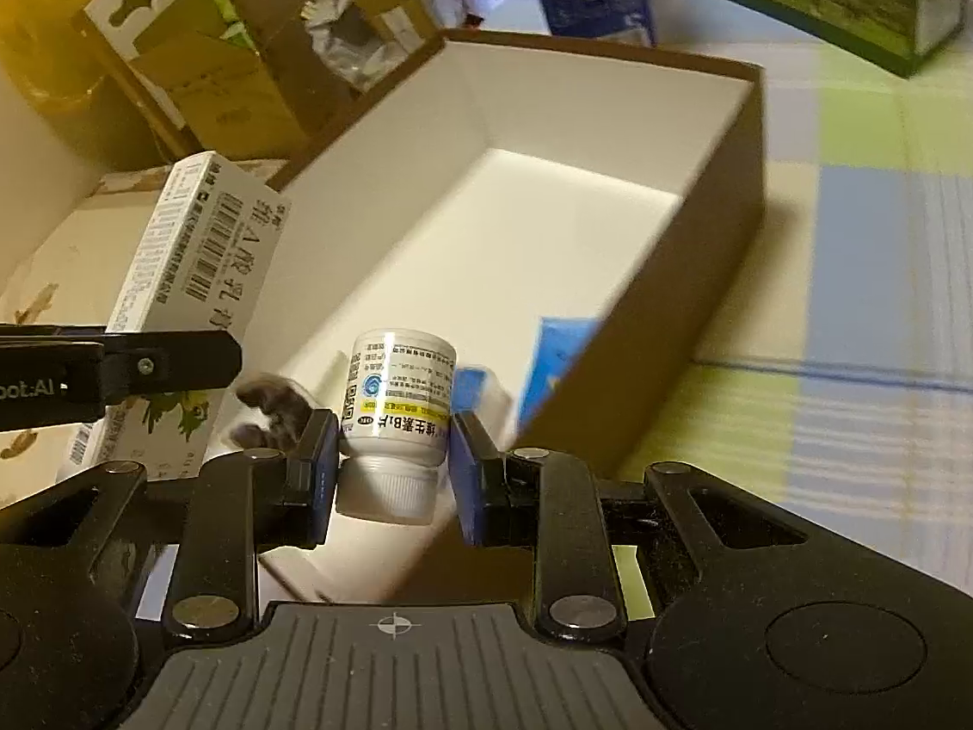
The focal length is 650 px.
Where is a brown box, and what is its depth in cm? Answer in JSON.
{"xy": [731, 194], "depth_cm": 30.3}
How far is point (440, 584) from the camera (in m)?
0.21
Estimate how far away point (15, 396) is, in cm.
12.1
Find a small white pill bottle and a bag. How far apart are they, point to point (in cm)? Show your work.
Small white pill bottle: at (396, 409), depth ≈ 13.5 cm
Bag: at (52, 21), depth ≈ 120.8 cm
Difference in the image plane ≈ 95.7 cm
Depth difference = 120.8 − 13.5 = 107.3 cm
Distance = √(difference in the image plane² + depth difference²) = √(95.7² + 107.3²) = 143.8 cm
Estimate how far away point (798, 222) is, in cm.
35.8
